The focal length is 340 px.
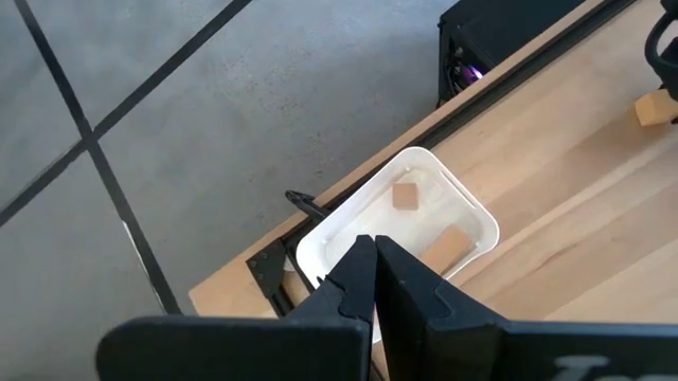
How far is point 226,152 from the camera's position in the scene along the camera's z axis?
1513 millimetres

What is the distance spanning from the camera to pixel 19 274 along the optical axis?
1761 millimetres

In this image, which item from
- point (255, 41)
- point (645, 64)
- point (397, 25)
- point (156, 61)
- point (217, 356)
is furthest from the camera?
point (156, 61)

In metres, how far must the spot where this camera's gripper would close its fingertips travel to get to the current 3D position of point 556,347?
0.076

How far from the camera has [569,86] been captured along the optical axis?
41.9 centimetres

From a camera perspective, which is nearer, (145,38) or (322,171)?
(322,171)

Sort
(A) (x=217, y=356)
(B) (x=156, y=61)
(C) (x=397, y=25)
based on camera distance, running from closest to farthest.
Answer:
(A) (x=217, y=356) → (C) (x=397, y=25) → (B) (x=156, y=61)

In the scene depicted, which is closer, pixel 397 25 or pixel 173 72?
pixel 397 25

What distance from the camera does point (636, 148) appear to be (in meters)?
0.393

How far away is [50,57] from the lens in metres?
1.878

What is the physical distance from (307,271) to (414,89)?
1.103 meters

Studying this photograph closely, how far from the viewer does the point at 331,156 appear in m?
1.386

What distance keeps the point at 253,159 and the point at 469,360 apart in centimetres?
149.4

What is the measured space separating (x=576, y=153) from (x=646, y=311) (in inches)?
7.42

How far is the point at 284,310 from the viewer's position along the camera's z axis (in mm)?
461

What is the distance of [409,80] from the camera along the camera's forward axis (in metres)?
1.339

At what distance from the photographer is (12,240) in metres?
1.803

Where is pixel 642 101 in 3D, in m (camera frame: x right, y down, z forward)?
(0.348, -0.108, 0.393)

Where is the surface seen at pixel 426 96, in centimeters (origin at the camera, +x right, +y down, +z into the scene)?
(32.4, -37.4, 131.5)

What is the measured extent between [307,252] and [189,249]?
1287 millimetres

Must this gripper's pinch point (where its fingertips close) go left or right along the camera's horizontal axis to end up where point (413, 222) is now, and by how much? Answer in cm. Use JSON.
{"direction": "right", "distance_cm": 8.2}

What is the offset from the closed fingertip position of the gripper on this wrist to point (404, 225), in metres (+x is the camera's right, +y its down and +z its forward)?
(0.070, 0.022, 0.336)

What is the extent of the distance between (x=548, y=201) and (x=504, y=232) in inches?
2.46

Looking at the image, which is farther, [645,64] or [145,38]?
[145,38]

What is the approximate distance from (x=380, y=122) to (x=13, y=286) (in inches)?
80.71

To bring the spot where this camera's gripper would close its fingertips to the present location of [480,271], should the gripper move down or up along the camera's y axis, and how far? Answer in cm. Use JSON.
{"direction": "down", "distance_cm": 7.6}

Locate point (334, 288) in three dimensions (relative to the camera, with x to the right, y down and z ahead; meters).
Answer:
(-0.002, 0.019, 0.071)
